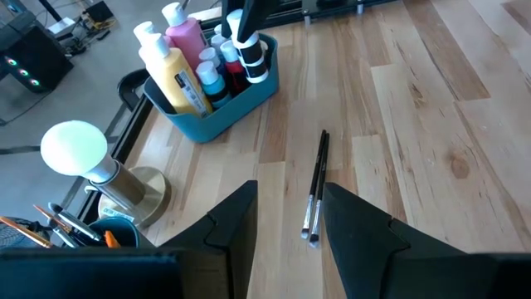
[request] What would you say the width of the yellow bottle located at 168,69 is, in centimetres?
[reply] around 4.8 cm
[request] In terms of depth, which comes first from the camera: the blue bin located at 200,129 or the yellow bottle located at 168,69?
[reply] the yellow bottle
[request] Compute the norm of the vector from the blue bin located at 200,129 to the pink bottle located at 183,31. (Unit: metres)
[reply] around 0.137 m
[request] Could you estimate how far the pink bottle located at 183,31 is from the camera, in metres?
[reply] around 0.375 m
